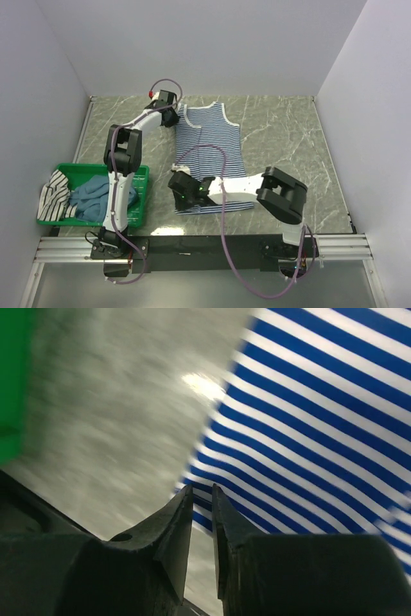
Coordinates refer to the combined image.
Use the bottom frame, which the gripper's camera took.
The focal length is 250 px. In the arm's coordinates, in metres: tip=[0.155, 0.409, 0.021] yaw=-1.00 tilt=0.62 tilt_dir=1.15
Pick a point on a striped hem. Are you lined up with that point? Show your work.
Striped hem: pixel (308, 404)
Going straight down, the gripper lands at: (206, 486)
Offset right in the image ~ 0.053 m
Offset up in the image ~ 0.053 m
Image right, in the arm's axes = (cos(yaw), sin(yaw)) = (cos(-1.00), sin(-1.00)) = (0.540, -0.841)
Image up, in the arm's axes = (-sin(yaw), cos(yaw)) = (0.841, 0.540)
Move = offset right * image right + offset up * image up = 0.053 * (0.540, -0.841) + 0.053 * (0.841, 0.540) = (0.073, -0.016) m
Goal = tip + move = (0.155, 0.409) + (0.073, -0.016) = (0.228, 0.393) m
Length of the move = sqrt(0.073**2 + (-0.016)**2) = 0.075 m
Lined up (within 0.02 m)? 0.075 >= 0.02, so no
